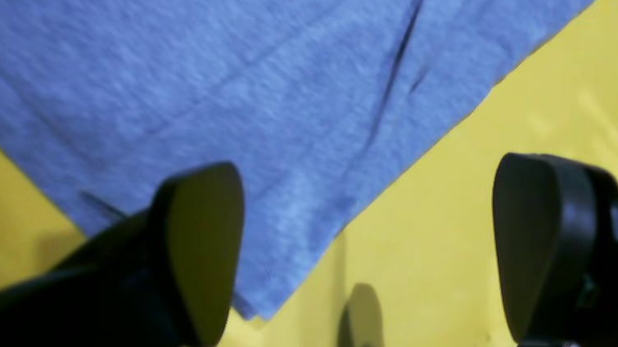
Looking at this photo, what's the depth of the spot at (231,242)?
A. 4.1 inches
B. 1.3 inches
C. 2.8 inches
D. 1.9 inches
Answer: A
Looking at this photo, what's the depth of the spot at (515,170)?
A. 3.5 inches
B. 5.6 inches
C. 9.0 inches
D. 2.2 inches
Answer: A
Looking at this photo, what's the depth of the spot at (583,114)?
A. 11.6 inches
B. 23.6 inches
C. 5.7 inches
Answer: A
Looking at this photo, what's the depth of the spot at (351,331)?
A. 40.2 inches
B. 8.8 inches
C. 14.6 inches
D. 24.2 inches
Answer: B
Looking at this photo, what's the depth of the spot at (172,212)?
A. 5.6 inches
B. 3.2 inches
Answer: B
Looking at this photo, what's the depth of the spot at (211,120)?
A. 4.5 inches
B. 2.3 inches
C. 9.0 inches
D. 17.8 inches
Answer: C
